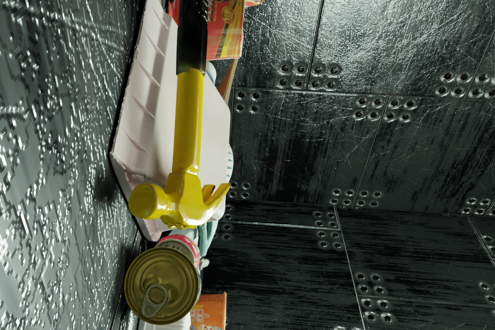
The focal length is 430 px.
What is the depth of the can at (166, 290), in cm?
47.9
